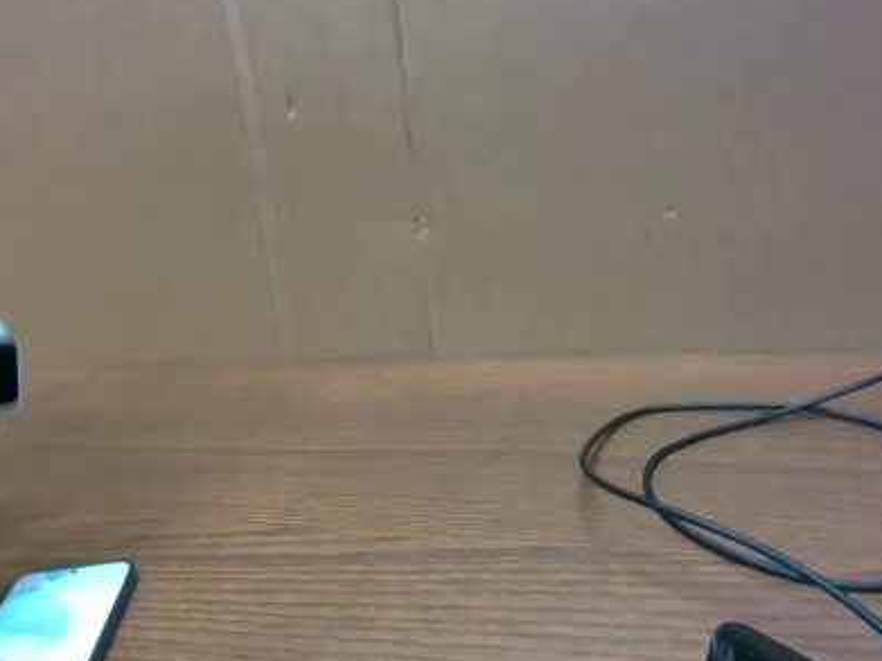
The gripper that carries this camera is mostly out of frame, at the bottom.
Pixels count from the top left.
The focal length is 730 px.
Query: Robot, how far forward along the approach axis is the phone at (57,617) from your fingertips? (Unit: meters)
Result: Approximately 0.237 meters
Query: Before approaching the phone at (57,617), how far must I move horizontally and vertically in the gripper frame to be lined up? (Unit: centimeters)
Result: 16.1 centimeters left; 20.6 centimeters down
